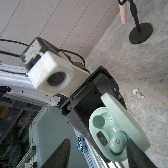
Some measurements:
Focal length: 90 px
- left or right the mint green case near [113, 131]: right
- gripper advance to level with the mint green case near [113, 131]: 1.5cm
